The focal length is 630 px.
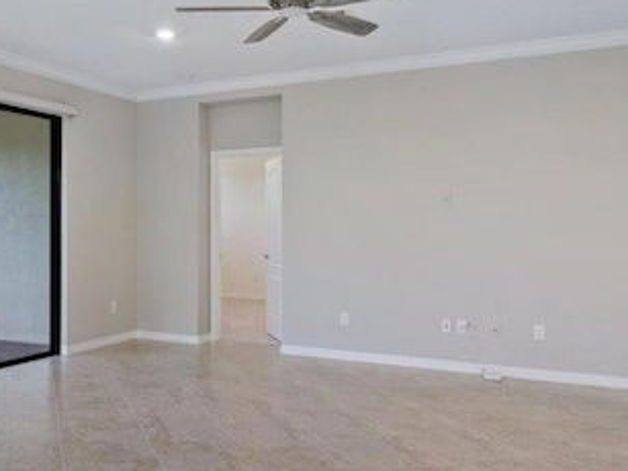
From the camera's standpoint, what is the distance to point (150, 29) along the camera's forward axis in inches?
189

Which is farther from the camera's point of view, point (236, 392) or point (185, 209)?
point (185, 209)

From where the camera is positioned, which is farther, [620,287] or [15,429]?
[620,287]

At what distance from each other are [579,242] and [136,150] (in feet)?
15.0

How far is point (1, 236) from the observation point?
235 inches

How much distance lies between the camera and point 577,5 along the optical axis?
478 centimetres

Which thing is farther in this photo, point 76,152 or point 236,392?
point 76,152

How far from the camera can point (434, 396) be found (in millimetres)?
5105

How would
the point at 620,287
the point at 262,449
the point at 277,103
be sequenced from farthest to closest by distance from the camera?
1. the point at 277,103
2. the point at 620,287
3. the point at 262,449

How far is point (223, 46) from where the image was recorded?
17.5 feet

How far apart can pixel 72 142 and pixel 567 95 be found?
4.57 metres

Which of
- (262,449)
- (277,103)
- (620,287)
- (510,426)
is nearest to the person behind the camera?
(262,449)

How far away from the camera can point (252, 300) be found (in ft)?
35.9

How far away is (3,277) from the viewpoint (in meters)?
6.02

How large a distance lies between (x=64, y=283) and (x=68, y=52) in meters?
2.28

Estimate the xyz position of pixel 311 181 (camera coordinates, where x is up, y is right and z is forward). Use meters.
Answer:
(0.55, -0.06, 6.41)

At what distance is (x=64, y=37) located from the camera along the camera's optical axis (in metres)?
4.90

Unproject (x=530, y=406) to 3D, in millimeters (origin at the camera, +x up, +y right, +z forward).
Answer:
(-1247, 1530, 4953)

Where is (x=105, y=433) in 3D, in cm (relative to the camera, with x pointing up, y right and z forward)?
(-126, -134, 384)

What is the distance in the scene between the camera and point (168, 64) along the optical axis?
19.3ft

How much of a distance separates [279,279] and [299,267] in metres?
1.06

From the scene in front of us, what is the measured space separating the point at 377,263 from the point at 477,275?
34.9 inches

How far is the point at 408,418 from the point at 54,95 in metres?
4.37
